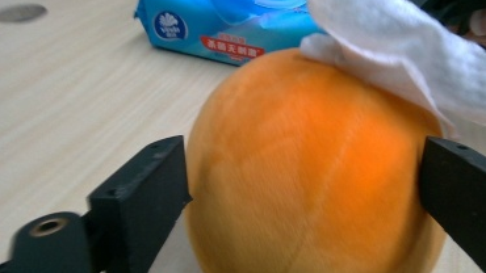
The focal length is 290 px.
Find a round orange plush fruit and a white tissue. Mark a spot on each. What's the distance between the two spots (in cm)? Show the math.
Round orange plush fruit: at (309, 219), depth ≈ 8.7 cm
White tissue: at (386, 42), depth ≈ 9.2 cm
Offset across the image ≈ 6.1 cm
Depth offset = 9.2 − 8.7 = 0.5 cm
Total distance = √(offset across the image² + depth offset²) = √(6.1² + 0.5²) = 6.1 cm
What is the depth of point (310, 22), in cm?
23.8
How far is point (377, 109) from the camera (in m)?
0.098
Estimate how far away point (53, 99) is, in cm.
23.1
